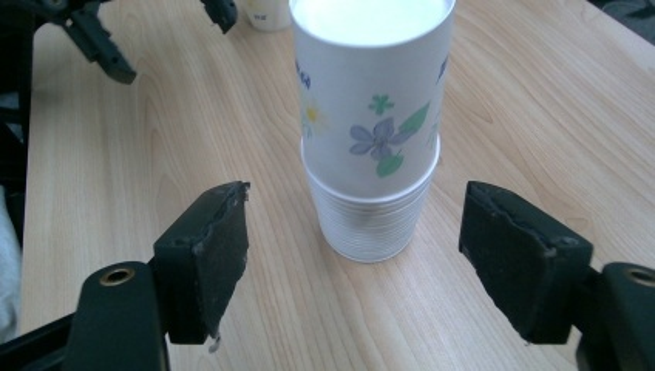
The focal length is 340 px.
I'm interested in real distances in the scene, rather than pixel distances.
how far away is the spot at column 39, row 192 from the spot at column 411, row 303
roughly 0.34 metres

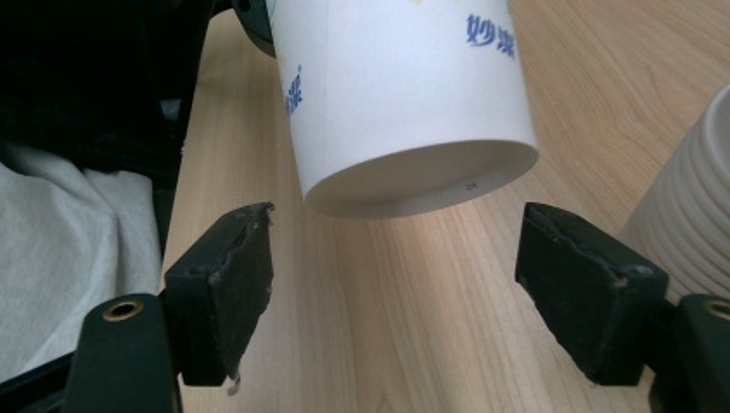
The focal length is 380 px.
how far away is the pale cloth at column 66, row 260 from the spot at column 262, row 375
roughly 0.16 metres

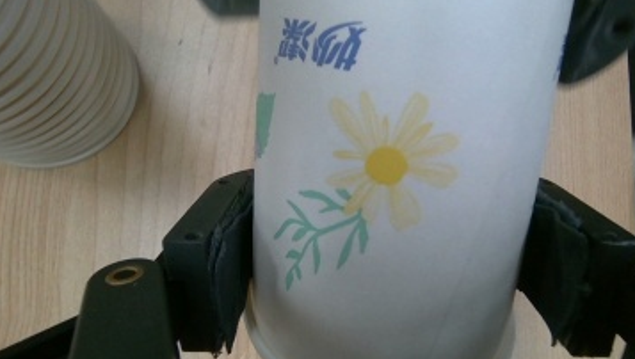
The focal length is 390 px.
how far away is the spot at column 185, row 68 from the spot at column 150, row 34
roughly 0.02 metres

